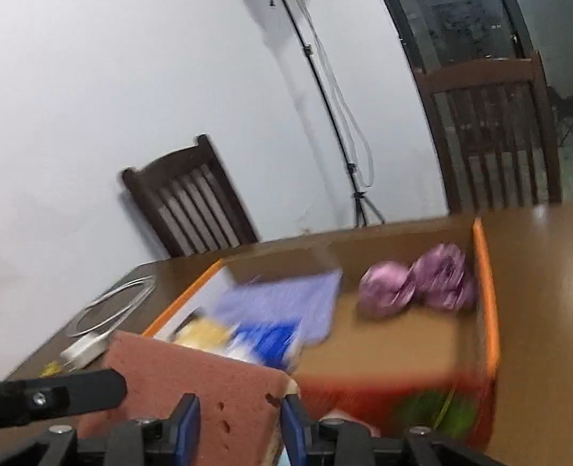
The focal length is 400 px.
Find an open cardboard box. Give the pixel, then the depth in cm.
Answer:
(487,299), 25.1 cm

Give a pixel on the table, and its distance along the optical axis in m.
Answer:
[570,310], 0.302 m

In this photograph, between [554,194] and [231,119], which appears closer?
[554,194]

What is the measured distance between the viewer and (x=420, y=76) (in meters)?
1.075

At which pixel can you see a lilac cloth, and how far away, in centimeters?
(282,294), 46.0 centimeters

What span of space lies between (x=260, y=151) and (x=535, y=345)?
1.402 metres

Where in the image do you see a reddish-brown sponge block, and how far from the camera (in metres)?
(186,379), 0.154 metres

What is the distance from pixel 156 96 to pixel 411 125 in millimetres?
1183

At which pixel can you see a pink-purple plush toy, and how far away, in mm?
(421,281), 378 mm

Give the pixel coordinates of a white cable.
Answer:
(111,310)

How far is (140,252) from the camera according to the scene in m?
0.971

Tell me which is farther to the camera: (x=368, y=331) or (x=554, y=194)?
(x=554, y=194)

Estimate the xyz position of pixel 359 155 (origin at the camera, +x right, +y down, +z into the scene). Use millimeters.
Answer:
(358, -386, 1911)

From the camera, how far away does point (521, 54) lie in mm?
1476

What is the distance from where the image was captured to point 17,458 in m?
0.060

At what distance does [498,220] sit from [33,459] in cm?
58.6

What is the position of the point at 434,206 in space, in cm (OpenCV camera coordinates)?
(74.4, -15.6, 190.7)

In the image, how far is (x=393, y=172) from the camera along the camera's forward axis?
6.228 ft

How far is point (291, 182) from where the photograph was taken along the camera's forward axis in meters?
1.769

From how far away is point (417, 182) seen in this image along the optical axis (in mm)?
1881

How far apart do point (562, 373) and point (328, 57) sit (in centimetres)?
177.6

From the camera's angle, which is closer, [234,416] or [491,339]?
[234,416]

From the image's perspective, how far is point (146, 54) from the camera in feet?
3.605
